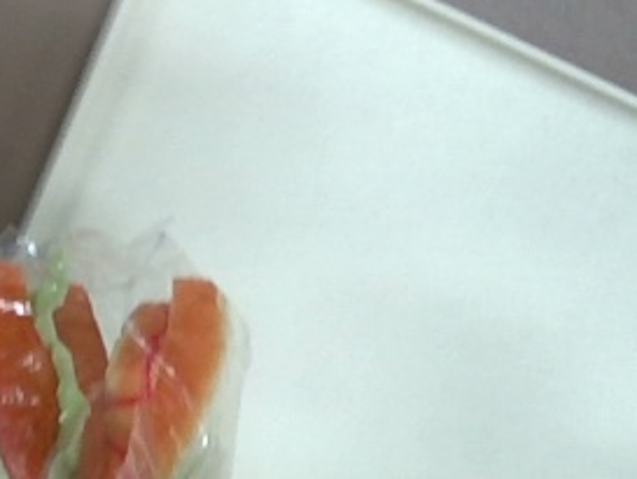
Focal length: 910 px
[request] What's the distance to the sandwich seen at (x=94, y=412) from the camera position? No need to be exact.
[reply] 6 in.
